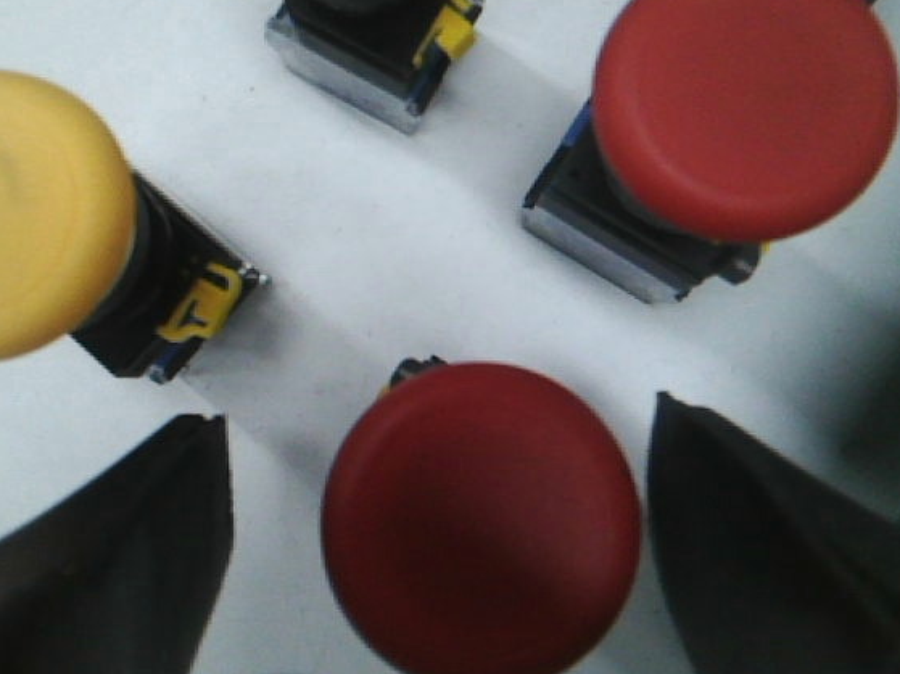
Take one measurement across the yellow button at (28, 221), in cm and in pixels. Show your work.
Real size ≈ 3.5 cm
Opposite edges: (28, 76), (28, 349)
Size in the image = 349 - 76 = 273 px
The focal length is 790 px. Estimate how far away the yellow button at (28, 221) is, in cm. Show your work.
Depth = focal length × real size / size in the image = 790 × 3.5 / 273 = 10.1 cm
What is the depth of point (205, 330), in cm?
13.5
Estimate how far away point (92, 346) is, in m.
0.137
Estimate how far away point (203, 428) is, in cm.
10.7
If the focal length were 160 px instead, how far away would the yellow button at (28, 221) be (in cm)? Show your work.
Depth = focal length × real size / size in the image = 160 × 3.5 / 273 = 2.1 cm
